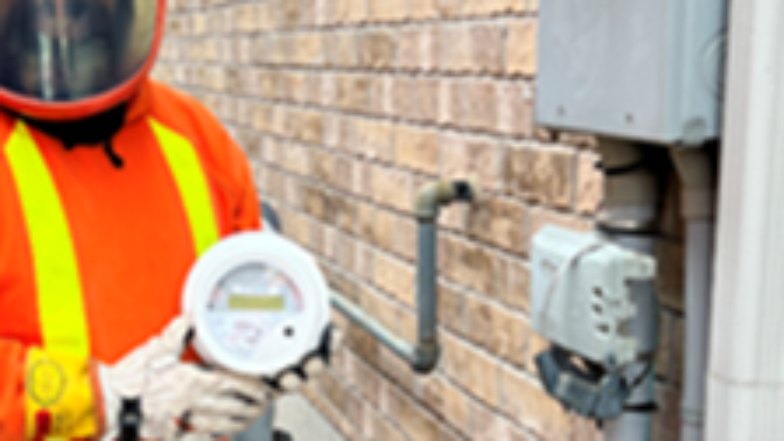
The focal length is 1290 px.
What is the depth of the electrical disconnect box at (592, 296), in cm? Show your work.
Edges: (593, 232), (593, 364)
Physical span ≈ 18.9 cm
Span in pixels = 364 - 232 = 132 px
Depth = focal length × physical span / span in pixels = 1290 × 18.9 / 132 = 184.7 cm
